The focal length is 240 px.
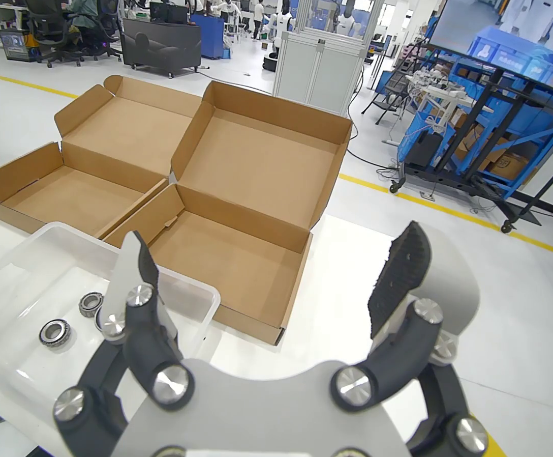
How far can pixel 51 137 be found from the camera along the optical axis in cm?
159.3

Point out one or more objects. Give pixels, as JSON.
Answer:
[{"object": "clear tray", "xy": [199, 291]}]

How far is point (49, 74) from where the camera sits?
2514 mm

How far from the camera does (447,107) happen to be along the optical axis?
75.15 inches

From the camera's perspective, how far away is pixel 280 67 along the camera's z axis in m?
2.58

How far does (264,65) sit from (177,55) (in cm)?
185.6

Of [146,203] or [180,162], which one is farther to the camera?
[180,162]

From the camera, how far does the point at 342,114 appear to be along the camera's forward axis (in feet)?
9.21

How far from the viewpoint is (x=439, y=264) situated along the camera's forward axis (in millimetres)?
81

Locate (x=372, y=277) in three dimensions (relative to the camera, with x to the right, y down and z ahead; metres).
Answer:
(0.200, 0.102, 0.514)

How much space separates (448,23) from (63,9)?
4.36m

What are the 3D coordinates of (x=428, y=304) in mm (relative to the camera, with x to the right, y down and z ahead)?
(50, 25, 79)

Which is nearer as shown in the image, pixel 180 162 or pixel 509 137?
pixel 180 162

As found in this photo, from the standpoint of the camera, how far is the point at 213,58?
4.24 m

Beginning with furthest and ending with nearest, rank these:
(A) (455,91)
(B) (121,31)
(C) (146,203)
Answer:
(B) (121,31), (A) (455,91), (C) (146,203)

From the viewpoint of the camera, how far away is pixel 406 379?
2.60 inches

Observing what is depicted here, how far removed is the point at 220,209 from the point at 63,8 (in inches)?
174.13

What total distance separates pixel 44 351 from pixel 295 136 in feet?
1.84
